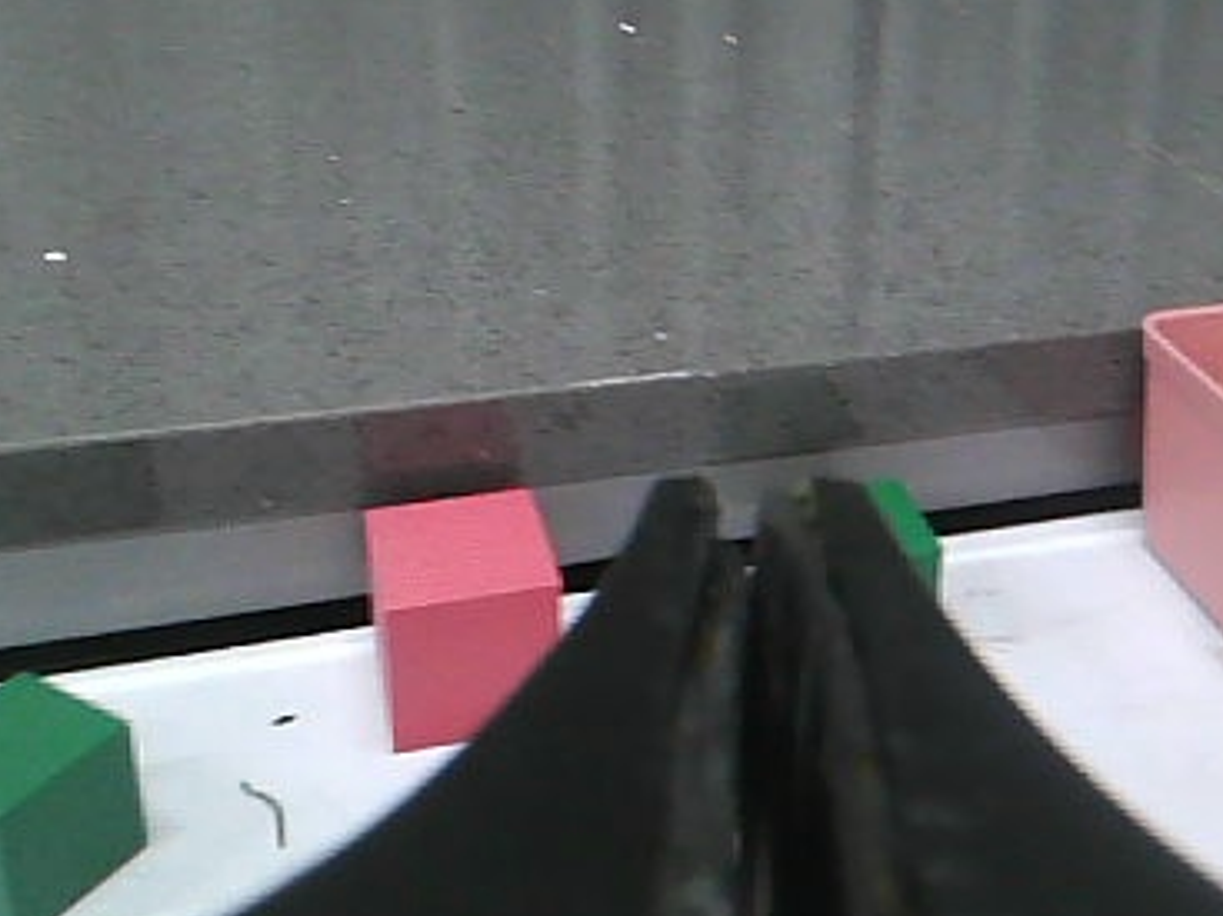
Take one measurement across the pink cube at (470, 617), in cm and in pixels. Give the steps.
Real size ≈ 5.8 cm
Endpoints: (379, 630), (557, 606)
Apparent size = √((557 − 379)² + (630 − 606)²) = 180 px
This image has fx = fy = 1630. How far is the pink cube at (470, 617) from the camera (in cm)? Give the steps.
Depth = focal length × real size / apparent size = 1630 × 5.8 / 180 = 52.5 cm
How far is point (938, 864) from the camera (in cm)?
7.1
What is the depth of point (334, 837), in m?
0.53
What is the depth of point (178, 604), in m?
0.60
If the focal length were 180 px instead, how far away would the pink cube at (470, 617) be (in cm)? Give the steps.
Depth = focal length × real size / apparent size = 180 × 5.8 / 180 = 5.8 cm
